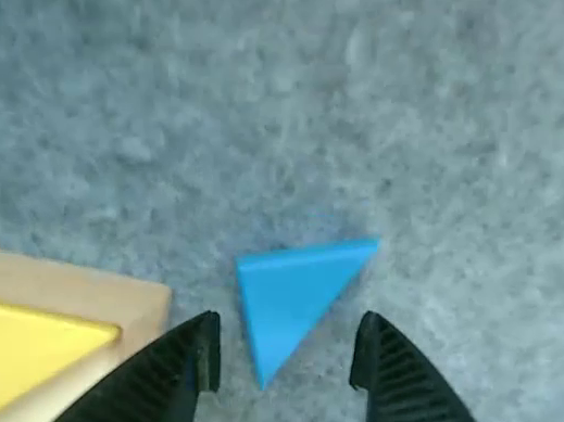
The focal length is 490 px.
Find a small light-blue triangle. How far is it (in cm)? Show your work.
Pixel: (295, 289)
Endpoints: (247, 255), (320, 316)
Size in pixels = √((320 − 247)² + (316 − 255)²) = 95 px
True size ≈ 2.4 cm
Distance = focal length × true size ÷ size in pixels = 490 × 2.4 ÷ 95 = 12.4 cm
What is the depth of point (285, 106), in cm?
11.9
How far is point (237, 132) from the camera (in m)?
0.12
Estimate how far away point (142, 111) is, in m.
0.12
